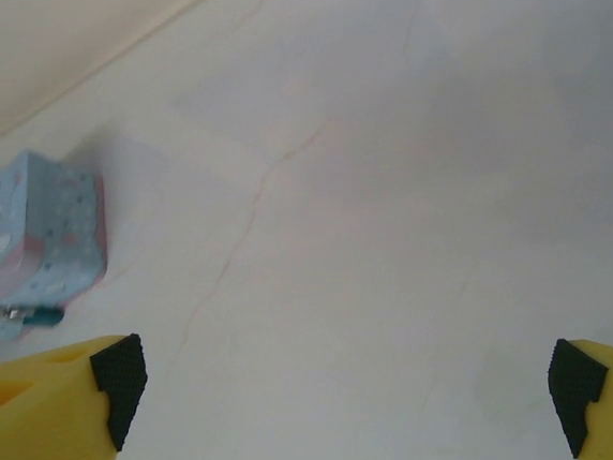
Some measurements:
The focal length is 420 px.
[request] What's the fingertip-to-target distance if the target is the padlock seen at [41, 316]?
A. 437 mm
B. 250 mm
[reply] A
